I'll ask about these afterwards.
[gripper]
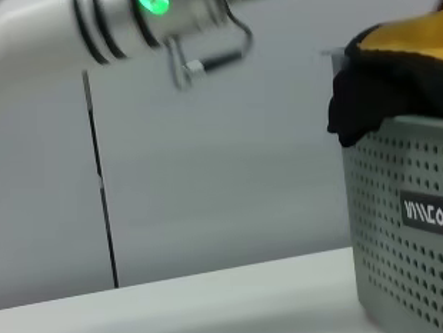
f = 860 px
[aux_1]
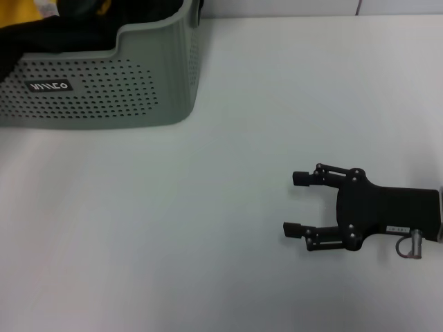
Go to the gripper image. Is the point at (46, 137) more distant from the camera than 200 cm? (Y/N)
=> N.
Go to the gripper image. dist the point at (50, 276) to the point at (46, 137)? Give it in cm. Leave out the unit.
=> 13.4
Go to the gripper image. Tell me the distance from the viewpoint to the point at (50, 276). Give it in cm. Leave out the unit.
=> 83.1
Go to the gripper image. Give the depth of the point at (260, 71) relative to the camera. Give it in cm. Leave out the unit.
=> 85.2
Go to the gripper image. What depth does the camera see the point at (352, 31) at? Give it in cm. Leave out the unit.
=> 86.6
